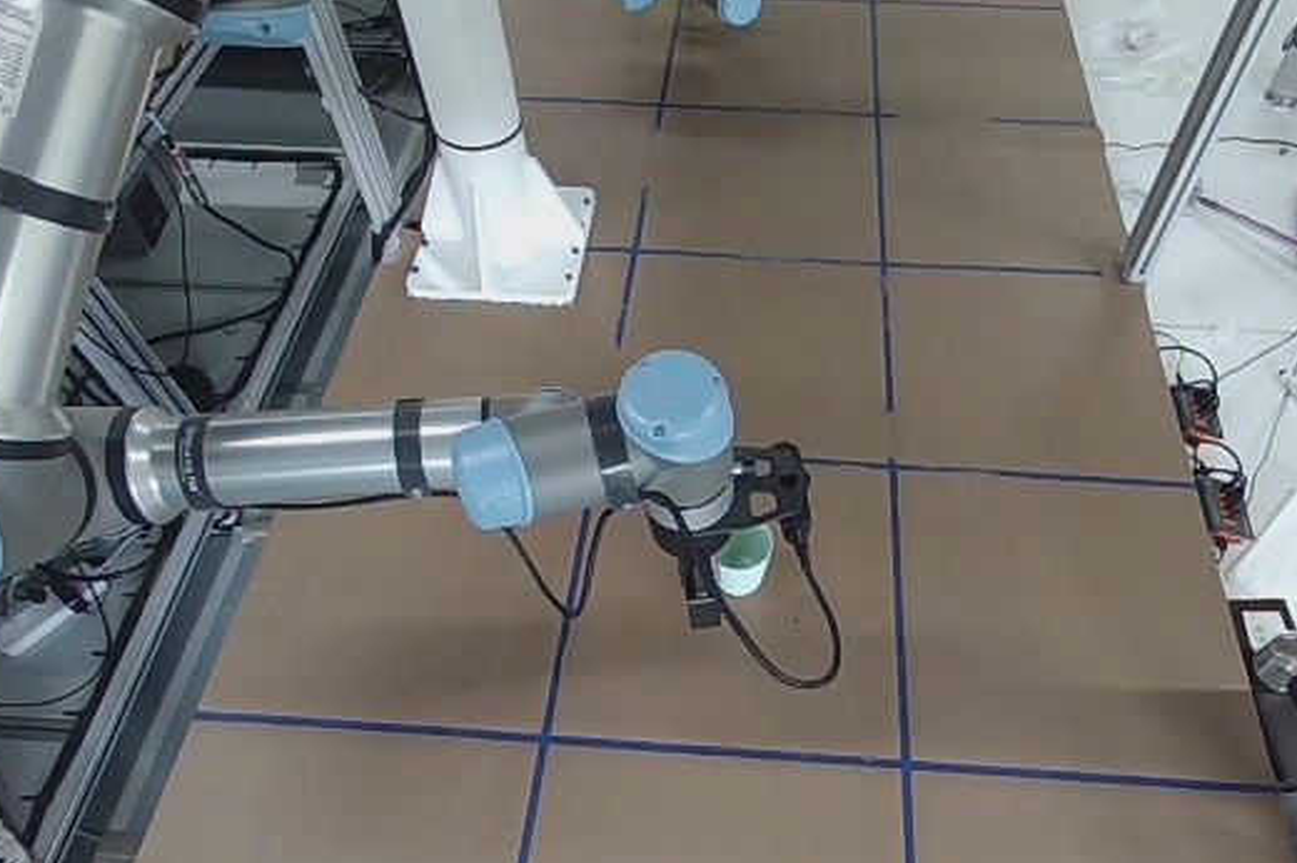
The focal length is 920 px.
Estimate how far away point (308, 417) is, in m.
0.731
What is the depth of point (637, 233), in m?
1.512
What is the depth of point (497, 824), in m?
0.974
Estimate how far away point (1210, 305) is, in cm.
156.3
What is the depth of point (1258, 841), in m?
0.960
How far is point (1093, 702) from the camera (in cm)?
105.0
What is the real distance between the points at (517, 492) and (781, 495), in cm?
22.8
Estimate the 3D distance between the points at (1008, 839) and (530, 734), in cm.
52.6
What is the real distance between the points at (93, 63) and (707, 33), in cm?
150.9
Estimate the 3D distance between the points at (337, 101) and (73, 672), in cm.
132.1
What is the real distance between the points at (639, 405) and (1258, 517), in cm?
109.1
